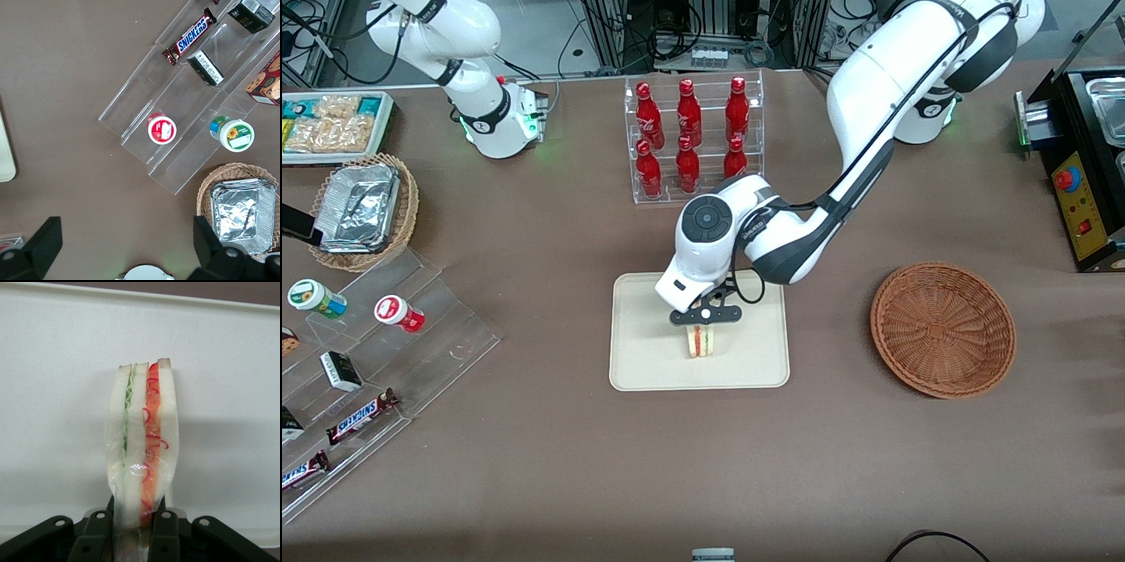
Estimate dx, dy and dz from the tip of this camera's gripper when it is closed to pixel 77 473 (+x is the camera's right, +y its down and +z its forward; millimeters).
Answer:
(-68, 1, 88)

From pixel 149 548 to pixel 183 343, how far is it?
19.5 cm

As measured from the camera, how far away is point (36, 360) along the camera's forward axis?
0.231m

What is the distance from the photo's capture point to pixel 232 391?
0.235 meters

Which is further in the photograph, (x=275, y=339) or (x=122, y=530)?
(x=275, y=339)

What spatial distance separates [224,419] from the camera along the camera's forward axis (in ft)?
0.787

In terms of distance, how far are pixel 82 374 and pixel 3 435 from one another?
0.343 ft

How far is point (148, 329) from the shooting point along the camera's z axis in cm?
22.5

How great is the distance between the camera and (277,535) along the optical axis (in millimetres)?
265

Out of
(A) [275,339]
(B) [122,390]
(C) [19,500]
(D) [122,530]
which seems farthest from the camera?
(C) [19,500]

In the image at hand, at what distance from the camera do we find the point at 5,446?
246 mm

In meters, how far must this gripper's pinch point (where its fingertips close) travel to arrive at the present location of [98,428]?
0.103

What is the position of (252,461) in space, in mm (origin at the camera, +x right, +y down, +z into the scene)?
(128, 45, 248)

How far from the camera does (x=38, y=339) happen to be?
0.228m

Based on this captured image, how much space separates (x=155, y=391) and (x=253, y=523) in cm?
21.5

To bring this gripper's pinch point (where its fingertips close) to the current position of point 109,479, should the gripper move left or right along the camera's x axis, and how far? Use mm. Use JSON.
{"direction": "left", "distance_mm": 20}

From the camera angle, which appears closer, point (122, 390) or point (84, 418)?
point (122, 390)

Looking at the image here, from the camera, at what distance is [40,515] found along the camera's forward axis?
0.260m

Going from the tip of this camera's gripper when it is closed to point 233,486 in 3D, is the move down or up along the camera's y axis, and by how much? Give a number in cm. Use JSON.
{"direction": "down", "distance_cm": 2.0}

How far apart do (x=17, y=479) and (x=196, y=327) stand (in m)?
0.248

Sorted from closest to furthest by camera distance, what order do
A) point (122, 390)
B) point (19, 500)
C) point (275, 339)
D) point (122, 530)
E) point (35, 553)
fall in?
point (35, 553) < point (122, 530) < point (122, 390) < point (275, 339) < point (19, 500)

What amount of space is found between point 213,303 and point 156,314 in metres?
0.057

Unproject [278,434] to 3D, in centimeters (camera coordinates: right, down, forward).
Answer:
(15.6, 1.4, 24.3)

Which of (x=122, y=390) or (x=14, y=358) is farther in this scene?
(x=14, y=358)

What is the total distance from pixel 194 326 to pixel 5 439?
226mm

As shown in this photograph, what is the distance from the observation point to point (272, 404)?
0.237 meters

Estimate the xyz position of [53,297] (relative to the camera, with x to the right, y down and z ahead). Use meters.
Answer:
(-0.081, -0.117, 0.221)
